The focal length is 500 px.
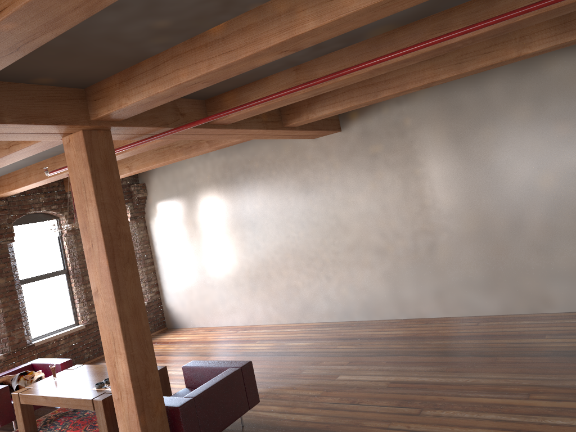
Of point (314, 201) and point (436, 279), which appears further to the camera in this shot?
point (314, 201)

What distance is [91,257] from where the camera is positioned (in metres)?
4.22

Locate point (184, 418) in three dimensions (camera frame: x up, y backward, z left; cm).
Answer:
(-197, -435, 90)

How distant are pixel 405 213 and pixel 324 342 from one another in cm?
228

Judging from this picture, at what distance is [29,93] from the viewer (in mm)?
3670

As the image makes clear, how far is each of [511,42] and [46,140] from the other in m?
4.57

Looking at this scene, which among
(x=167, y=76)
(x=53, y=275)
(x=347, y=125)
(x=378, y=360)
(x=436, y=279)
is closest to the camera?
(x=167, y=76)

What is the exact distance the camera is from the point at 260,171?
8.93m

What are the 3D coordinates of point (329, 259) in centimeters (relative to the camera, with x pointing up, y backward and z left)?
(-112, -835, -70)

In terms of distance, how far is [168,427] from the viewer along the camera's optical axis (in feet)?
14.2

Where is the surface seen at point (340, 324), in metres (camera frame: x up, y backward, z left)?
(-2.16, -8.19, -0.86)

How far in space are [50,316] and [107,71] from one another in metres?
6.49

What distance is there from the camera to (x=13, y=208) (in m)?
8.30

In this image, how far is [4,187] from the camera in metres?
7.53

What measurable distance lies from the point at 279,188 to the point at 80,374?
4.22m

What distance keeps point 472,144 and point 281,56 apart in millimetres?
4482

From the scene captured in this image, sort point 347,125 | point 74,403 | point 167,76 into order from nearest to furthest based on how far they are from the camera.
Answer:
point 167,76 → point 74,403 → point 347,125

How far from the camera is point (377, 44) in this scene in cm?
424

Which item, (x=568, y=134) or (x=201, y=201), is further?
(x=201, y=201)

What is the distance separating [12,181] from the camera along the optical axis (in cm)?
741

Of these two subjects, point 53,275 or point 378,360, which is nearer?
point 378,360

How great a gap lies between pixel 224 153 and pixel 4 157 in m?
4.75

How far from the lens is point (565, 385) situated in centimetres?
457
